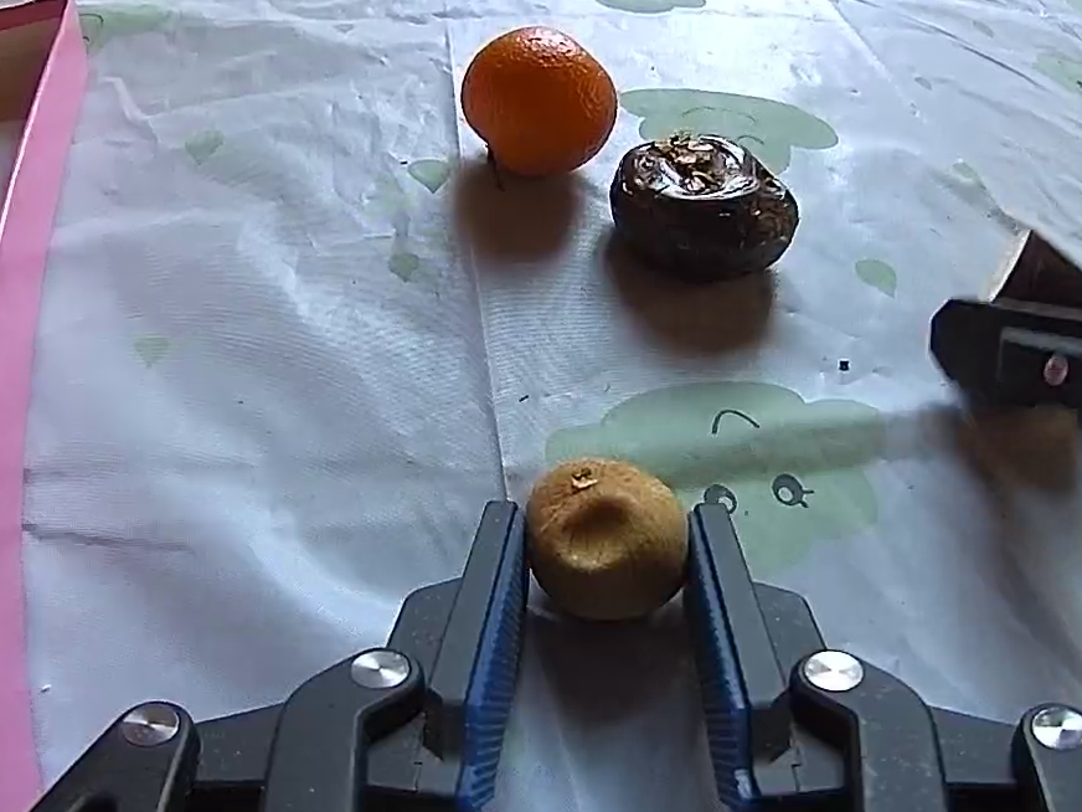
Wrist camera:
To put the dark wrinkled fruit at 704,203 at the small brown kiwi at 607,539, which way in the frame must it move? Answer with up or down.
down
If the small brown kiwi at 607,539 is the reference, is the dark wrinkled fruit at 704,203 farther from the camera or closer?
farther
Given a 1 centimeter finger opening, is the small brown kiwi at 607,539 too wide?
yes
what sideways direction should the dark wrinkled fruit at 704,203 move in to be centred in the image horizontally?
left
